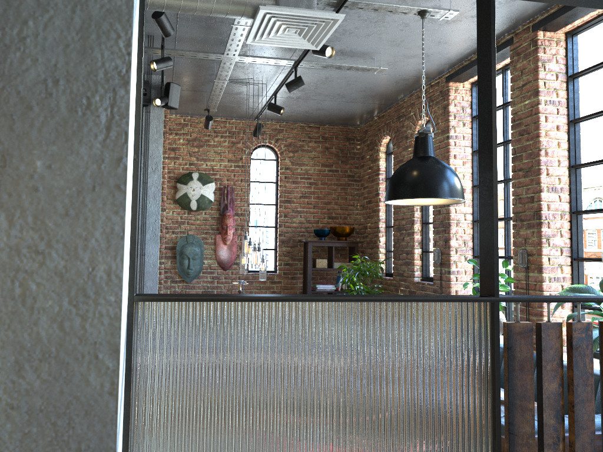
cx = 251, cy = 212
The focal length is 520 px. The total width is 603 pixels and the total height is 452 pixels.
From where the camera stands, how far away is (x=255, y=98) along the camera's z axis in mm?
6172

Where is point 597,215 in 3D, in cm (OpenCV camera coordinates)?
(243, 2, 365)

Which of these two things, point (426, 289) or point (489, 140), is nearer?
point (489, 140)

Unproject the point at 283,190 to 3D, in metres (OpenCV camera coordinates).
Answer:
(0.43, -0.30, 7.13)

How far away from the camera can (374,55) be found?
4.76 m

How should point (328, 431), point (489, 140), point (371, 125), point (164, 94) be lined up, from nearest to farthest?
point (328, 431) < point (489, 140) < point (164, 94) < point (371, 125)

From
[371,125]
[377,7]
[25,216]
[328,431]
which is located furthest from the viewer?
[371,125]

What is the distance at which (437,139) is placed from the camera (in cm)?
525

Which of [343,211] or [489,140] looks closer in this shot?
[489,140]

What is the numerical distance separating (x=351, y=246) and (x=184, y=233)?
7.39 ft

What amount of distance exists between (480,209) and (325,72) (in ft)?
14.4

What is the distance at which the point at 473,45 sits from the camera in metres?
4.49

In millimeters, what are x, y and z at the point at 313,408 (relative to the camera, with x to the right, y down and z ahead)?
(117, 370, 979)

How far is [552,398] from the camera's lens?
3.52ft

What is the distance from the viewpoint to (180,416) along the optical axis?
93 centimetres

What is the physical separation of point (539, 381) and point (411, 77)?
4735mm

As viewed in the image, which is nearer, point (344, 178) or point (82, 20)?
point (82, 20)

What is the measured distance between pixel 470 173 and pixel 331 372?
181 inches

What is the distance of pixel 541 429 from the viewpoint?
41.8 inches

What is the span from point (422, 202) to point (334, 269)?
353cm

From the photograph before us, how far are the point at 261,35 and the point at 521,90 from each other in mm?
2175

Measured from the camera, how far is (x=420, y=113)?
561 centimetres

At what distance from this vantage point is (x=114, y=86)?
0.82 meters
